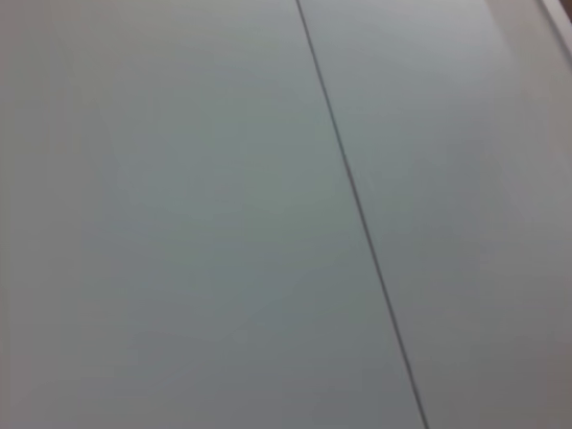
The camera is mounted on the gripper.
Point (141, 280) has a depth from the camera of 59.8 centimetres.
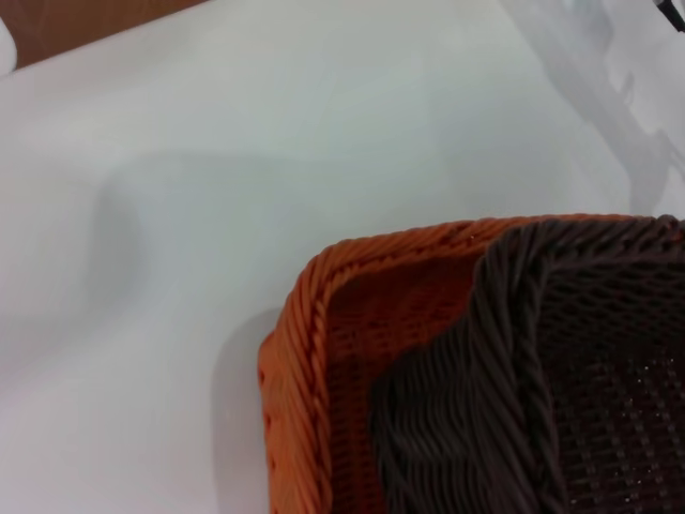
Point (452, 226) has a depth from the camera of 28.9 centimetres.
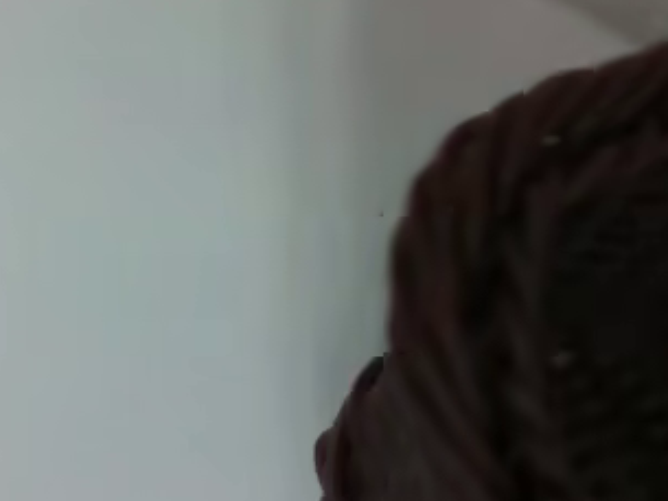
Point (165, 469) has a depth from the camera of 26.4 centimetres.
